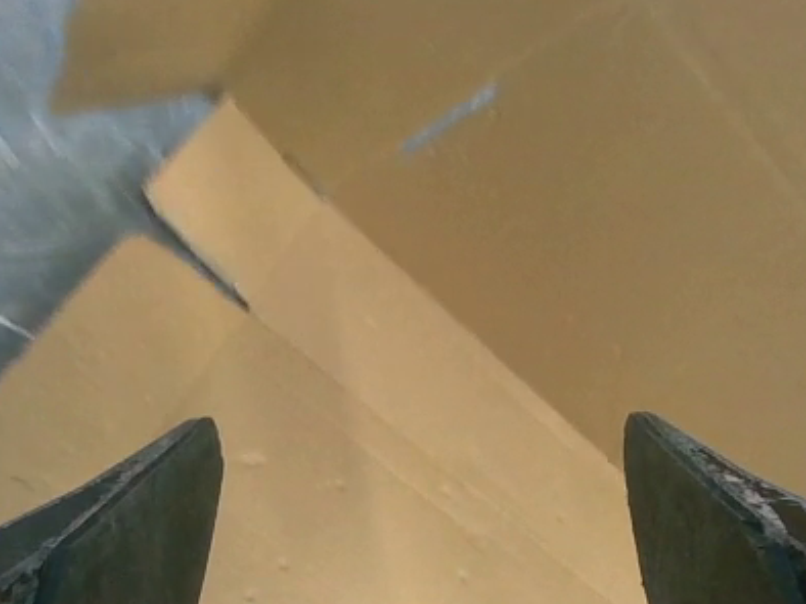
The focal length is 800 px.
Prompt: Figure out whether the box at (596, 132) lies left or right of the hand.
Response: right

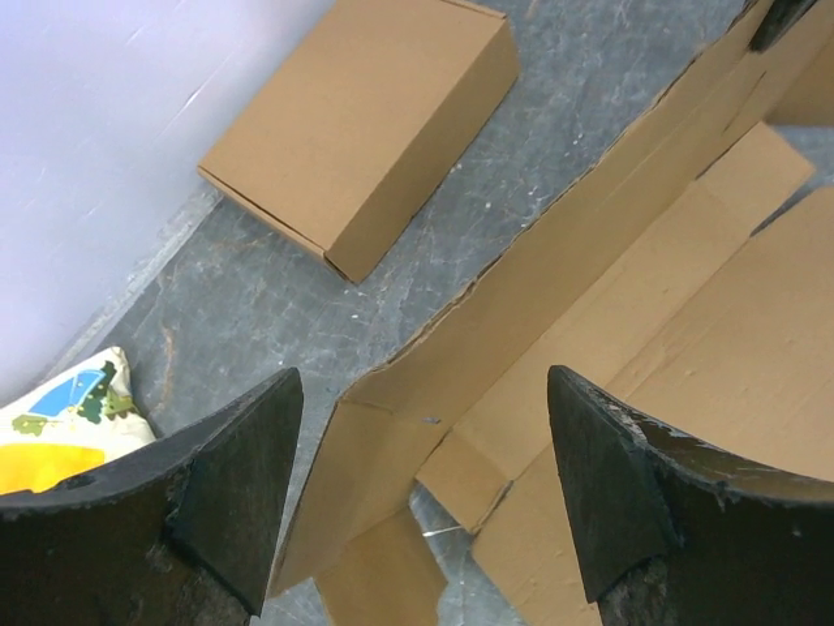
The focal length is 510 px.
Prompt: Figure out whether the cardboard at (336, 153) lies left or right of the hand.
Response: left

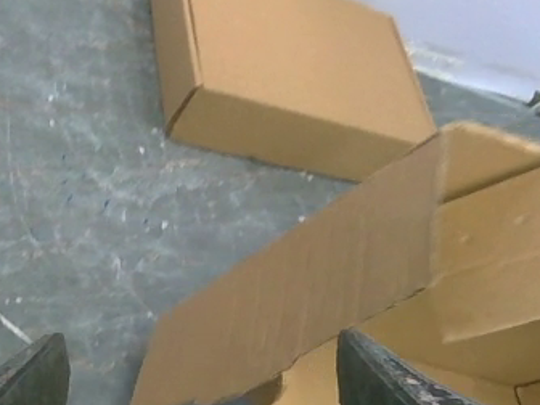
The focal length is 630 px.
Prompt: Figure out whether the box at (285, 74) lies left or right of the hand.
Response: right

